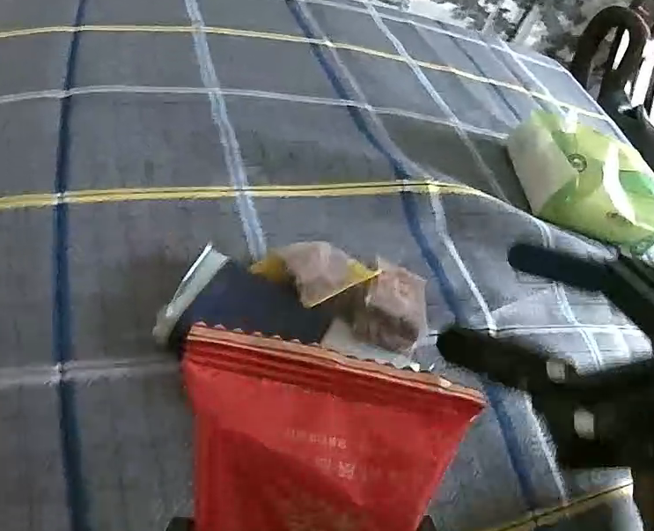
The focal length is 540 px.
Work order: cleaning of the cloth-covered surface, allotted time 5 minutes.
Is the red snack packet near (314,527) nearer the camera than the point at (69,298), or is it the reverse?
The red snack packet near (314,527).
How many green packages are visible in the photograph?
One green package.
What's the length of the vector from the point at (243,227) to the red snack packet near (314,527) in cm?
22.4 cm.
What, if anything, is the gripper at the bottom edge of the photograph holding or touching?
The gripper appears to be holding a red packet.
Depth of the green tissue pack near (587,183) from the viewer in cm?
38.6 cm.
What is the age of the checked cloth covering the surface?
The age of the cloth cannot be determined from the photograph.
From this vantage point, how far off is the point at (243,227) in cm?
29.8 cm.
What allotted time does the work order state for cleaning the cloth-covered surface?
The work order states an allotted time of 5 minutes.
